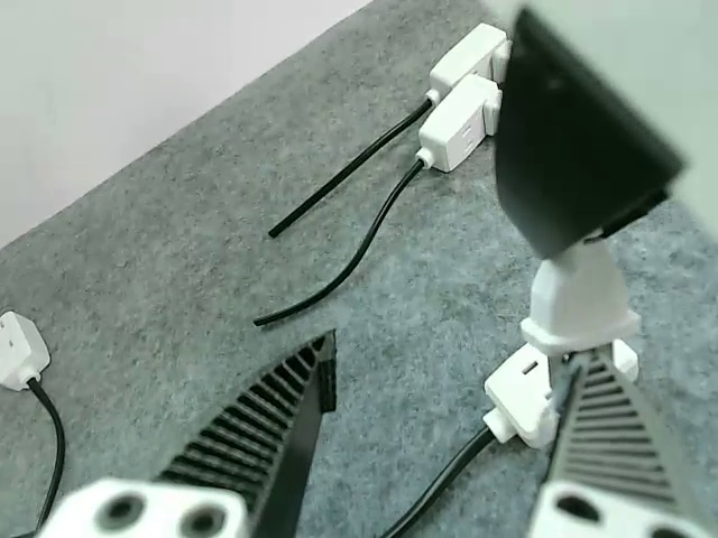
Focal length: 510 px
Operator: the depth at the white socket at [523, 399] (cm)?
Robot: 17.4cm
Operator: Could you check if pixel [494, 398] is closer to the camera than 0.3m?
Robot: yes
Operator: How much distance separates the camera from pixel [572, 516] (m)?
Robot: 0.073m
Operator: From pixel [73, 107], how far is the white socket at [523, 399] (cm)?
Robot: 37.8cm
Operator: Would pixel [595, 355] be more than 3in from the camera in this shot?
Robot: yes
